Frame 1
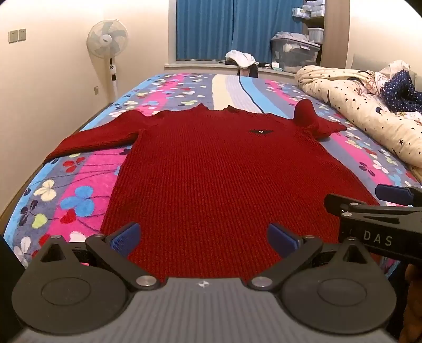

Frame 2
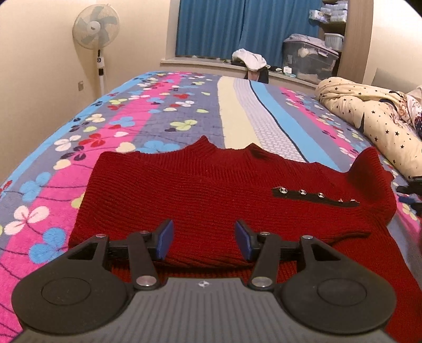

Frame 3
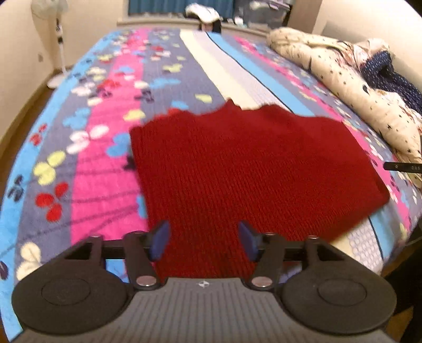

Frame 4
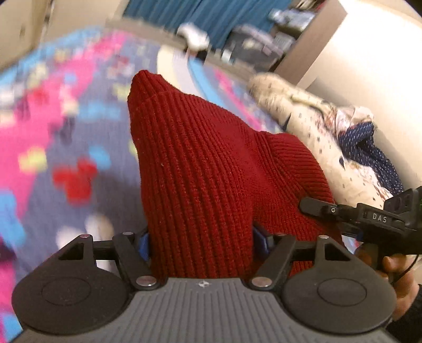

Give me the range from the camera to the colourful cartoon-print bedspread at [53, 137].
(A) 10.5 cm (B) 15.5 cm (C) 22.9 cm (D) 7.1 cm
C
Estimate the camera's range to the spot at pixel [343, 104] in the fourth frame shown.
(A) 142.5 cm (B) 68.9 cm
A
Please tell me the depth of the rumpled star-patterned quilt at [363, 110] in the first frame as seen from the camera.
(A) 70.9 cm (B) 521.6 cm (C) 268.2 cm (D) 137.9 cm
A
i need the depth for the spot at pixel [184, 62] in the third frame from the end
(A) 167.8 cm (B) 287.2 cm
A
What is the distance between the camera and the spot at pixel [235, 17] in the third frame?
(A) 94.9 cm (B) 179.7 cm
B
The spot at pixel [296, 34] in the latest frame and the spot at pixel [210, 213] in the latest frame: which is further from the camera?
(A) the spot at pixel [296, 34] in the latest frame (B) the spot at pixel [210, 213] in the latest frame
A
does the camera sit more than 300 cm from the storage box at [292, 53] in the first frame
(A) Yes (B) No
B
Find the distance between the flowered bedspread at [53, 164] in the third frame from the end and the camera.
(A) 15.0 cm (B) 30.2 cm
B
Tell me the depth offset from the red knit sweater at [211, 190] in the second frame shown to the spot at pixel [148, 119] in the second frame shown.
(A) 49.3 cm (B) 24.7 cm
B
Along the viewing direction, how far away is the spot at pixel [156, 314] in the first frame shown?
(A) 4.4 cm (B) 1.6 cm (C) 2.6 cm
A
